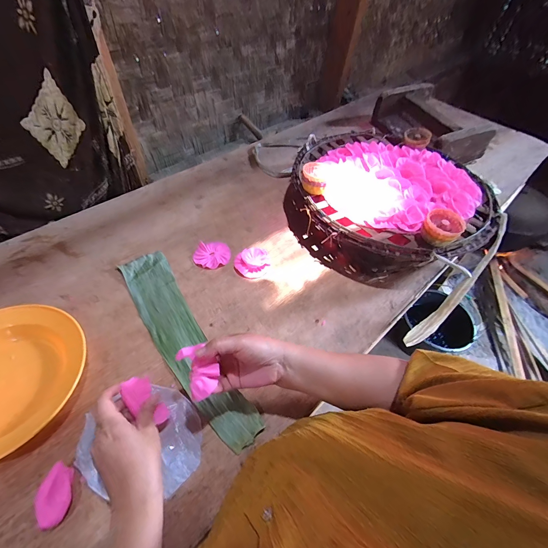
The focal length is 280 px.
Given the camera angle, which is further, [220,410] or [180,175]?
[180,175]

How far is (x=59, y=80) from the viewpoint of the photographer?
49.7 centimetres

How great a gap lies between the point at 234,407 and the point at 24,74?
63.9cm

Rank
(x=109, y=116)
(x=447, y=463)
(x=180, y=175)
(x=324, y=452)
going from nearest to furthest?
1. (x=447, y=463)
2. (x=324, y=452)
3. (x=109, y=116)
4. (x=180, y=175)

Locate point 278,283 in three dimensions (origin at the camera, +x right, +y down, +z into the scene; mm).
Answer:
(9, 18, 558)

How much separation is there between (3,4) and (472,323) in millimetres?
1676

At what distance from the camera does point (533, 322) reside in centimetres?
152.8

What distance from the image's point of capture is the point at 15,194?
547 mm

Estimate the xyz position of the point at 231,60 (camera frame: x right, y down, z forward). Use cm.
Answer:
(-12.4, -63.1, 82.3)

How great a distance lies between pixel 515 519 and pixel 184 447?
34.9 cm

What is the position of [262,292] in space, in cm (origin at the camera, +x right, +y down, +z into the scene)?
(-2.3, 3.6, 54.0)

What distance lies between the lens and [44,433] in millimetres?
370

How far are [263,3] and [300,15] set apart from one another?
15.5 centimetres

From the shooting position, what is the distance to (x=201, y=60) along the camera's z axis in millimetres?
776

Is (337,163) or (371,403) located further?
(337,163)

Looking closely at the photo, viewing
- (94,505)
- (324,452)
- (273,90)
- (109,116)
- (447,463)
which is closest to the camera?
(447,463)

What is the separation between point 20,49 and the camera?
0.445 m

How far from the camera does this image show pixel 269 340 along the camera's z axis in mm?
359

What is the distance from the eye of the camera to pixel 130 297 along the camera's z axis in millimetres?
509

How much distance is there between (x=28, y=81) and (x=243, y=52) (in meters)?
0.587

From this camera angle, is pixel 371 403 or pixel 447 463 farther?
pixel 371 403

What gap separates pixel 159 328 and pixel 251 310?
161mm

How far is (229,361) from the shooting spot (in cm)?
37.6
